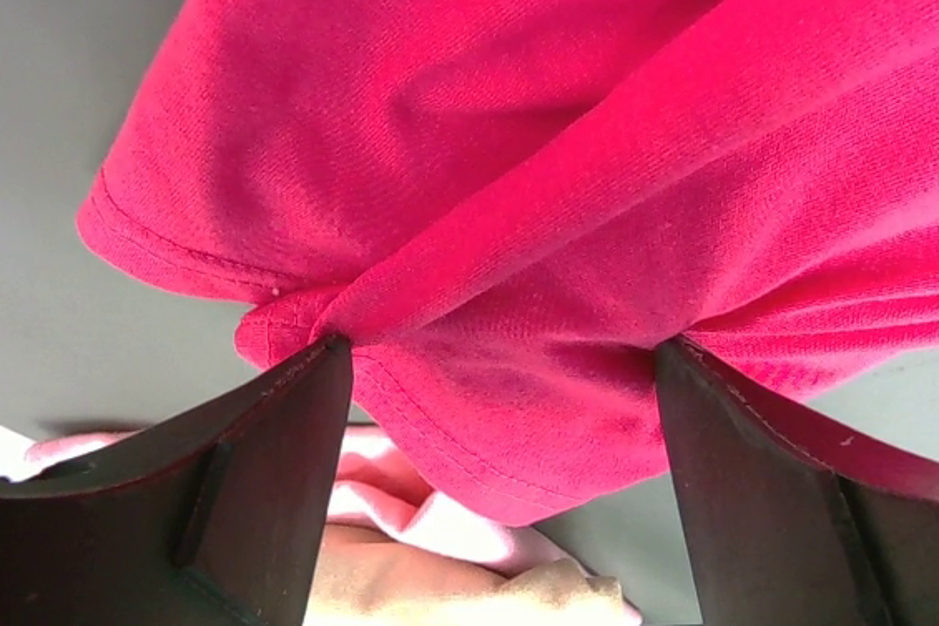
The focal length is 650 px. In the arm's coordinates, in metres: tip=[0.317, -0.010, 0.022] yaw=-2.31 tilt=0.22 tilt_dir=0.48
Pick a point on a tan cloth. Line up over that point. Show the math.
Tan cloth: pixel (389, 601)
Going straight down, the gripper lands at: (499, 350)
Error right in the picture ≈ -0.030 m
Error up in the picture ≈ -0.101 m
Picture right, in the arm's axes = (cos(yaw), sin(yaw)) = (cos(-2.31), sin(-2.31)) = (-0.674, -0.739)
Picture up, in the arm's axes = (-sin(yaw), cos(yaw)) = (0.739, -0.674)
Move = error right * picture right + error up * picture up = -0.030 * (-0.674, -0.739) + (-0.101) * (0.739, -0.674) = (-0.054, 0.090) m
Target = tip + move = (0.317, -0.010) + (-0.054, 0.090) = (0.263, 0.080) m
Length of the move = sqrt((-0.054)^2 + 0.090^2) = 0.105 m
Lined up to begin with (within 0.02 m)? 0.105 >= 0.02, so no
